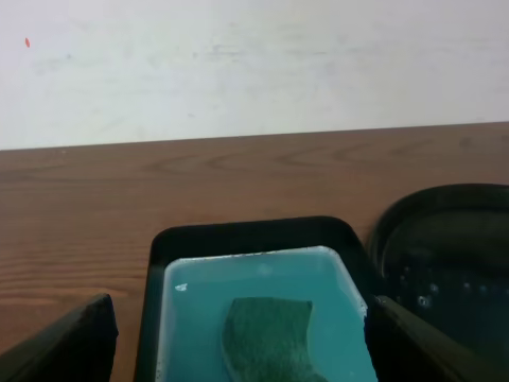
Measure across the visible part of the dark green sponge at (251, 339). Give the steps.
True span ≈ 5.9 cm
Opposite edges: (222, 339), (306, 339)
Apparent span = 306 − 222 = 84 px
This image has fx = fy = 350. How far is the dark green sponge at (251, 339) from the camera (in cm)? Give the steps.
Depth = focal length × true span ÷ apparent span = 350 × 5.9 ÷ 84 = 24.6 cm
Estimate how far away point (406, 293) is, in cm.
30.5
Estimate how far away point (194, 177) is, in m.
0.489
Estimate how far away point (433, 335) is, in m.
0.070
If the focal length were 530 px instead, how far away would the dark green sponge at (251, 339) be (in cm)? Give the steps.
Depth = focal length × true span ÷ apparent span = 530 × 5.9 ÷ 84 = 37.2 cm
